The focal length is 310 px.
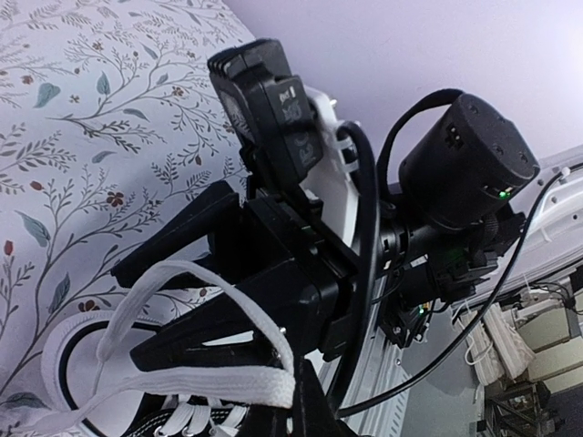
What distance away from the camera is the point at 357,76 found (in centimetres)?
54.4

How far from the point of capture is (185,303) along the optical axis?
0.22m

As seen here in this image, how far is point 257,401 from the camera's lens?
6.8 centimetres

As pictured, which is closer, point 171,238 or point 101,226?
point 171,238

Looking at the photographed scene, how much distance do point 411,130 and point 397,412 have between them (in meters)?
0.48

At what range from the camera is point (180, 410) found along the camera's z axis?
13.5 cm

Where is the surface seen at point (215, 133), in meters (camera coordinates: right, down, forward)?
(-0.082, -0.090, 0.331)

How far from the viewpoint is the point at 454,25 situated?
43.7 cm

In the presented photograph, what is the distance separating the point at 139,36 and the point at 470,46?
21.20 inches

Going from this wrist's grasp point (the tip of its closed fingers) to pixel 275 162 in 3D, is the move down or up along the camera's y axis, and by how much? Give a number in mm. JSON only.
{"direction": "up", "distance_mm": 70}

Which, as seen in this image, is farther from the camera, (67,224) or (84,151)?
(84,151)

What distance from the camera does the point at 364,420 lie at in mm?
289

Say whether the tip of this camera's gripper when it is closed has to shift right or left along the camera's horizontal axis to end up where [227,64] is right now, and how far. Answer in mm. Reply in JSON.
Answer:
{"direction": "left", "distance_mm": 19}

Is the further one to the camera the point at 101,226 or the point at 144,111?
the point at 144,111

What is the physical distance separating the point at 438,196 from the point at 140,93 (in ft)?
0.92

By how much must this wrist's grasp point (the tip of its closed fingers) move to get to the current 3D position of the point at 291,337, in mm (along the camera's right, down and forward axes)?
(1, -2, 26)

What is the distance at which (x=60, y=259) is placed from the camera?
16.2cm

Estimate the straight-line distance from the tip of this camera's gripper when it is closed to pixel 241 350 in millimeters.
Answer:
33

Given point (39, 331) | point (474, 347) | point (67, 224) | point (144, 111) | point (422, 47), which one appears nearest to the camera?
point (39, 331)

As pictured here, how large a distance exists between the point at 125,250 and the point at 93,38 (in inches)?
9.34

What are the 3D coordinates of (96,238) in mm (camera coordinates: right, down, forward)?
(-134, 17, 187)

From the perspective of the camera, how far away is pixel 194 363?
0.12 metres

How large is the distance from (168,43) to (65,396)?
0.39 m

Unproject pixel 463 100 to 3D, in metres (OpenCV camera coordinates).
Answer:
(0.089, -0.058, 0.134)

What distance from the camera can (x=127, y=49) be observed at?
0.28 meters

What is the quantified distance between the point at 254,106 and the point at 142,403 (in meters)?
0.15

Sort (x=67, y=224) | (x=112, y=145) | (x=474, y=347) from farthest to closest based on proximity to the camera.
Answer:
(x=474, y=347) → (x=112, y=145) → (x=67, y=224)
